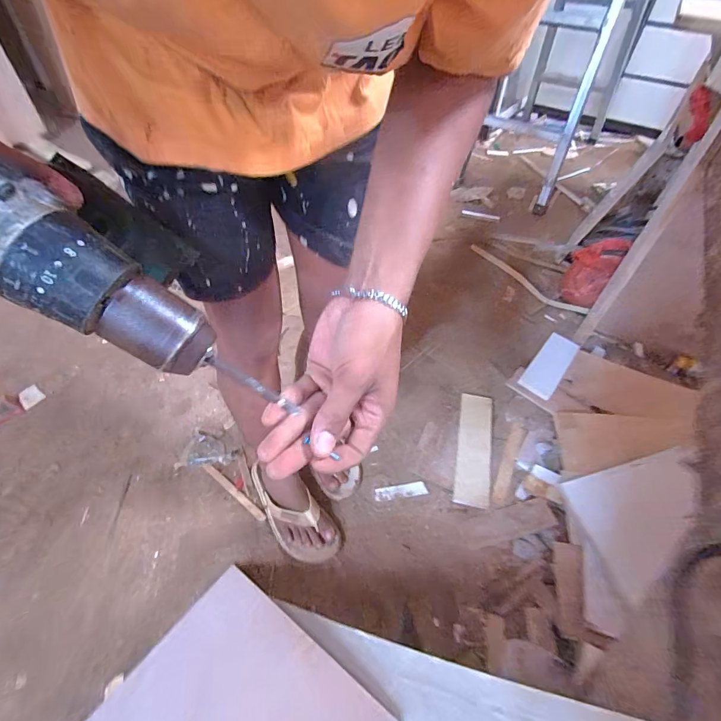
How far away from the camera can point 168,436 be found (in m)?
0.97

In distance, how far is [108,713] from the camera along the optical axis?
618mm

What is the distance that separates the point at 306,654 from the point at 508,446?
2.118 ft

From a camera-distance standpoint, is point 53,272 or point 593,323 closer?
point 53,272

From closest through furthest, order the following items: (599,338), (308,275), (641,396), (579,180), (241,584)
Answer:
(308,275) < (241,584) < (641,396) < (599,338) < (579,180)

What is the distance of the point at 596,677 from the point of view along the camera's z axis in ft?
2.04

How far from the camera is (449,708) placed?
15.26 inches

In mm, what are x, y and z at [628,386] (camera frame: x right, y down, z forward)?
(731, 72, 1059)

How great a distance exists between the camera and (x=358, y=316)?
289mm

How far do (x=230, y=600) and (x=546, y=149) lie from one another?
244.4 cm

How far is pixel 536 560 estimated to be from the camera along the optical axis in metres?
0.78

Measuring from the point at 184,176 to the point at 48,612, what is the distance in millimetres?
836

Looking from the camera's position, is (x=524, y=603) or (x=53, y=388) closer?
(x=524, y=603)

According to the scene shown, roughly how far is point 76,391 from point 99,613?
23.98 inches

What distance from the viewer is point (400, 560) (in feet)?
2.70

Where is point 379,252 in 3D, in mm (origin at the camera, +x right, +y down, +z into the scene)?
(15, -86, 310)

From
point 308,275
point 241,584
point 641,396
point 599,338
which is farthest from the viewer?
point 599,338

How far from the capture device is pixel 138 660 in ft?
2.24

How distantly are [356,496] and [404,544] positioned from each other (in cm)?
15.0

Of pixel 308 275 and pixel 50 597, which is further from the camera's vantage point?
pixel 50 597

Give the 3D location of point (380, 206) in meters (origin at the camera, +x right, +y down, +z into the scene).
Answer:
(0.016, -0.127, 0.321)

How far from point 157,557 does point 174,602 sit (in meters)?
0.10

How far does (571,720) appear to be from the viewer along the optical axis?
0.32 metres
